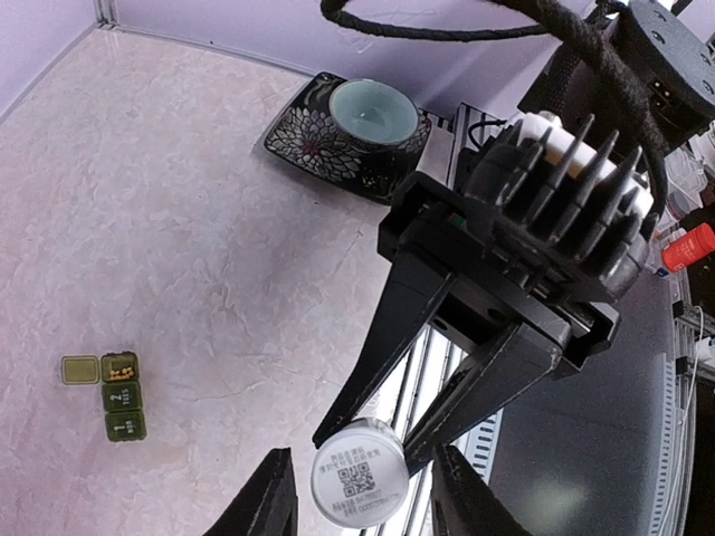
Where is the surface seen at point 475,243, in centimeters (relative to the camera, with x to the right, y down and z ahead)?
(4.0, -0.8, 13.1)

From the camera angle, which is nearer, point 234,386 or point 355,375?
point 355,375

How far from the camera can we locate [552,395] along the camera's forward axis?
0.453 metres

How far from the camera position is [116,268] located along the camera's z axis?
1.294ft

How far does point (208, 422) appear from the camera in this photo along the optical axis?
35.7cm

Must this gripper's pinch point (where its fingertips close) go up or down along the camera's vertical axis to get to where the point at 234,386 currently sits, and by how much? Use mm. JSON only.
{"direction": "down", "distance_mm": 70}

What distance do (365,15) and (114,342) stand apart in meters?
0.576

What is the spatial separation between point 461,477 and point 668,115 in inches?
5.39

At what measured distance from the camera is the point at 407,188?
145 millimetres

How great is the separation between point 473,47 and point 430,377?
496 millimetres

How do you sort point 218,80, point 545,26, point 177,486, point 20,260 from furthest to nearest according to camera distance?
point 218,80 > point 20,260 > point 177,486 > point 545,26

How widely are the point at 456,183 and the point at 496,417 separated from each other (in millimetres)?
325

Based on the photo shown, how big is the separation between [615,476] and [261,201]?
0.615m

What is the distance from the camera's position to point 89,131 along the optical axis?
1.487 ft

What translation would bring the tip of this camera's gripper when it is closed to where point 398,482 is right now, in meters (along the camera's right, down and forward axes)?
(0.009, 0.005, -0.002)

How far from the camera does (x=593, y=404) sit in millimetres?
461

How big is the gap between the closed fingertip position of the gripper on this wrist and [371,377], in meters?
0.037

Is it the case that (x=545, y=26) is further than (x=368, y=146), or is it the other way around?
(x=368, y=146)

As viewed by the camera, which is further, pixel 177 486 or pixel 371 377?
pixel 177 486

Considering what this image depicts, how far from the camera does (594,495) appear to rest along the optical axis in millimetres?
408

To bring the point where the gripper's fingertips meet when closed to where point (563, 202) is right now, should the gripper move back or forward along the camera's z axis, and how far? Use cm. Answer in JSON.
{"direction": "back", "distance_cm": 3.8}

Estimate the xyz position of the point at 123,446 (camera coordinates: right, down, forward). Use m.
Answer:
(-0.238, 0.180, 0.324)

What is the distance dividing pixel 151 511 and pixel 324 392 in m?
0.226

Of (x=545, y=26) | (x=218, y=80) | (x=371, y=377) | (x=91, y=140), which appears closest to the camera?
(x=545, y=26)

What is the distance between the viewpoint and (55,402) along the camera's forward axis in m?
0.318

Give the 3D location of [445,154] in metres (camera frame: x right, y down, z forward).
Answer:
(0.132, -0.174, 0.576)

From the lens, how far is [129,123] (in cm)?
47.4
